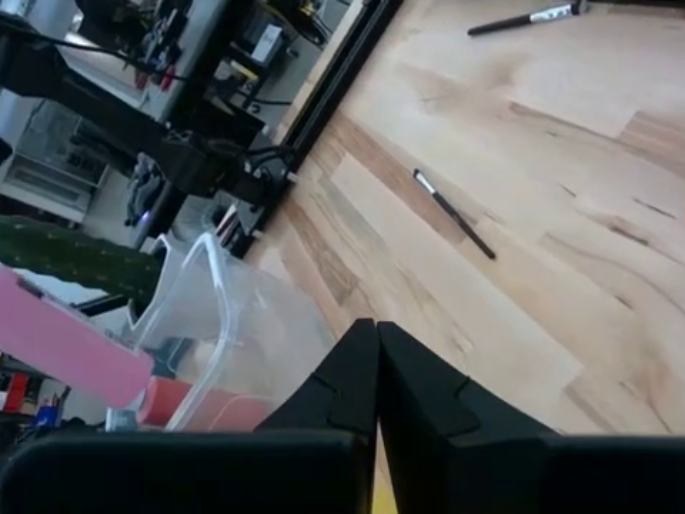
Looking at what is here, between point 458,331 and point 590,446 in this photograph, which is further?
point 458,331

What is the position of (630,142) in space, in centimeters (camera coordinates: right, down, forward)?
(19.6, -7.8, 31.9)

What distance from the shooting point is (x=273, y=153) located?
0.741 meters

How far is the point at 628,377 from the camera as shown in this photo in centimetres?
26.8

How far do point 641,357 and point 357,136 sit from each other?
43.8cm

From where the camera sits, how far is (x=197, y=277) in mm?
501

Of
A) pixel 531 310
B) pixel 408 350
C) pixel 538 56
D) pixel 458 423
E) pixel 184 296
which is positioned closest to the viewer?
pixel 458 423

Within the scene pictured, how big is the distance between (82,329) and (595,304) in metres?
0.382

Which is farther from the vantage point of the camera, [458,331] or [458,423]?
[458,331]

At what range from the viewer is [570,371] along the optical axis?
295 mm

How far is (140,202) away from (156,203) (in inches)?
2.58

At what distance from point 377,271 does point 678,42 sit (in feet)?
0.981

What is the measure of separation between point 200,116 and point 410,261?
32.64 inches

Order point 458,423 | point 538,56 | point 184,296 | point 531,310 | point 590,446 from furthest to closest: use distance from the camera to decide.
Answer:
point 184,296 → point 538,56 → point 531,310 → point 458,423 → point 590,446

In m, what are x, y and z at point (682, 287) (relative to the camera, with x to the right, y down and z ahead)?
(0.192, 0.017, 0.263)

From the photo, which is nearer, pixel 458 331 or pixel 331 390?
pixel 331 390

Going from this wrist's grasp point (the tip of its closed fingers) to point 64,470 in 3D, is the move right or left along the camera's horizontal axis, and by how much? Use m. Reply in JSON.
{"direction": "left", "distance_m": 0.029}

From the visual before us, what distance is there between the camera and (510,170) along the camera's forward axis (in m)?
0.393

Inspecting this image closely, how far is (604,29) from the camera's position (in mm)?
368

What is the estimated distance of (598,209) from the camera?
0.319 m

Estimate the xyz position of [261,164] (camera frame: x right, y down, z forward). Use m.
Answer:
(-0.132, -0.151, 0.758)

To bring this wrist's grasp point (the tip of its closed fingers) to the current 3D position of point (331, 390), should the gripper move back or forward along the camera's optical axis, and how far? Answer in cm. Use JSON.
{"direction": "back", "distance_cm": 4.0}

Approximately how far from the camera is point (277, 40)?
11.724 feet

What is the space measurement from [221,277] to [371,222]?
0.189 metres

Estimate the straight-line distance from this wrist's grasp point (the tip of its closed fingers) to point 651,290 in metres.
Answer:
0.241

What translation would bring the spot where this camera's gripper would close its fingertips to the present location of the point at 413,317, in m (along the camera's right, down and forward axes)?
(0.055, 0.035, 0.309)

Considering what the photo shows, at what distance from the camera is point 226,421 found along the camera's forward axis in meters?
0.404
